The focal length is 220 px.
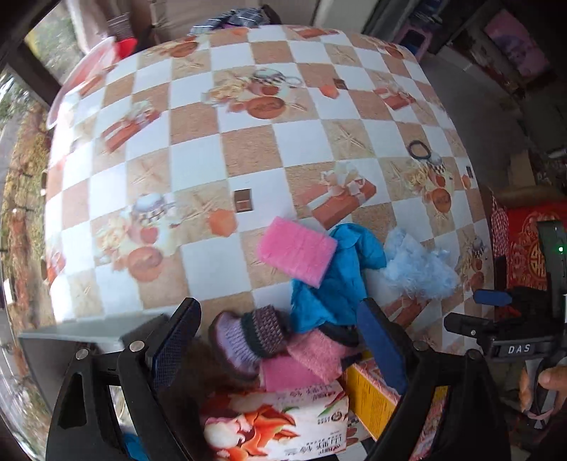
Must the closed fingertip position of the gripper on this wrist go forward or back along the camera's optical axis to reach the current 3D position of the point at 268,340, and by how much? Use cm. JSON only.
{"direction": "forward", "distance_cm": 4.4}

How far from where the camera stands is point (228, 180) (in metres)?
0.234

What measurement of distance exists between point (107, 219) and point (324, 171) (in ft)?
0.914

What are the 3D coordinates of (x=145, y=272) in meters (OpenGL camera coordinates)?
(-0.151, -0.035, -0.213)

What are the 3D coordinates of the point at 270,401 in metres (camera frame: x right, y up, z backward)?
(-0.008, -0.164, -0.180)

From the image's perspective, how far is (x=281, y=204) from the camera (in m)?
0.239

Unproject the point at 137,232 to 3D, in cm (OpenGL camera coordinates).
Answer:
(-16.4, 1.1, -21.6)

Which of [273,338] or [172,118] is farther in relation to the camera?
[172,118]

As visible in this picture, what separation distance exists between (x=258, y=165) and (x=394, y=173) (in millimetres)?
185

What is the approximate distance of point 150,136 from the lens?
22.5 centimetres

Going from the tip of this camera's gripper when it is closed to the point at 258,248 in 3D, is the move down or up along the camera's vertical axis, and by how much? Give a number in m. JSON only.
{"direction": "up", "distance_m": 0.028}

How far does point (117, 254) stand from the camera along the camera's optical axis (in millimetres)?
210

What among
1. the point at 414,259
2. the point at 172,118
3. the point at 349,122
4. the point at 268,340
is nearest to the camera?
the point at 268,340

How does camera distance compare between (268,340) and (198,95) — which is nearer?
(268,340)

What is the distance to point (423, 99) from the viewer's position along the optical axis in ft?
0.950

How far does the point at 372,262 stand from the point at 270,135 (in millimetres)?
190

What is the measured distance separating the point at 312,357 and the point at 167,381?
5.99 inches

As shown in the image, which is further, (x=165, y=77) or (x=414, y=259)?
(x=165, y=77)

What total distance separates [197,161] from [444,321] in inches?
12.43

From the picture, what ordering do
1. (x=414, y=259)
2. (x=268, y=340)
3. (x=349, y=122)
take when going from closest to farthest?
(x=268, y=340), (x=414, y=259), (x=349, y=122)

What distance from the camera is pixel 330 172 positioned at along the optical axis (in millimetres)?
249

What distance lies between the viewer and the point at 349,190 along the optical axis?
9.84 inches

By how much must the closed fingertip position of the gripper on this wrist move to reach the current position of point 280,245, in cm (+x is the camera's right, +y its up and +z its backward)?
(0.2, 3.1, -7.4)

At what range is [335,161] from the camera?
25.1cm

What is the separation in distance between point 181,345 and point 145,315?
0.561ft

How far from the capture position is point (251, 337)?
0.579 feet

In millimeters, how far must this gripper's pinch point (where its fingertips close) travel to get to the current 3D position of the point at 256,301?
102
